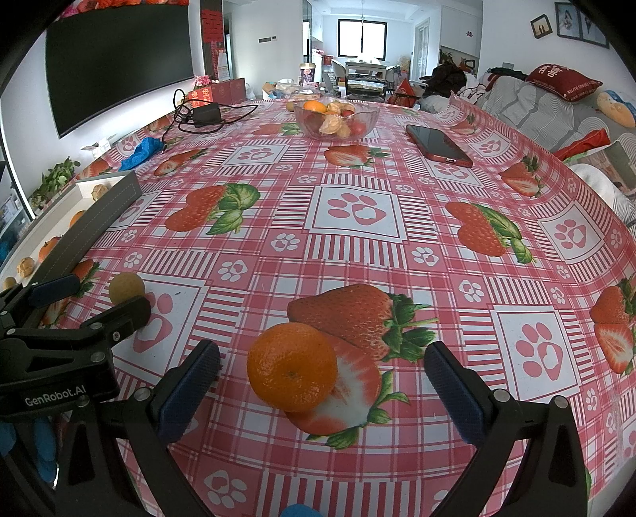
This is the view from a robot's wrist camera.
point-to-point distance the point at (163, 223)–the round orange mandarin at pixel (292, 365) (inches): 7.3
the point at (206, 131) distance from viewpoint (inches): 14.9
the point at (441, 353) distance from the point at (495, 141) (inches): 17.3
the glossy red-checked strawberry-print tablecloth at pixel (357, 247) depth from viewpoint (inches): 6.4
